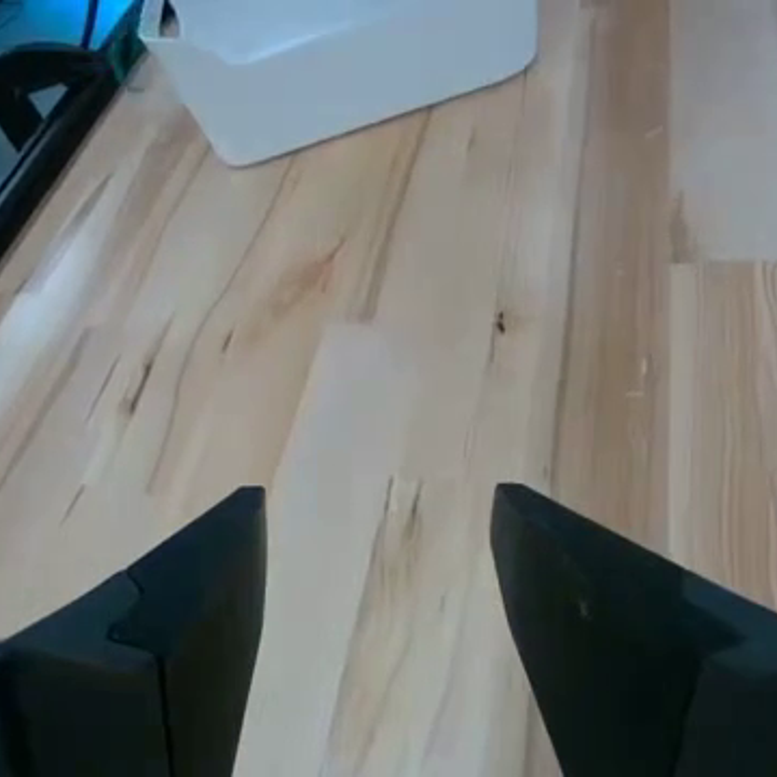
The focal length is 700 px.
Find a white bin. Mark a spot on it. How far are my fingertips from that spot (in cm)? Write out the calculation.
Where the fingertips would meet: pixel (386, 517), depth ~ 11.0 cm
White bin: pixel (285, 78), depth ~ 34.7 cm
Ahead = object depth - fingertip depth = 34.7 - 11.0 = 23.7 cm
Right of the fingertips ~ -2.8 cm
Down from the fingertips ~ -17.6 cm
Straight-line distance = sqrt(ahead**2 + right**2 + down**2) = sqrt(23.7**2 + (-2.8)**2 + (-17.6)**2) = 29.7 cm
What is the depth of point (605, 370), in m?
0.240
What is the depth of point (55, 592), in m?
0.261
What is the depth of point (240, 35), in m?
0.421
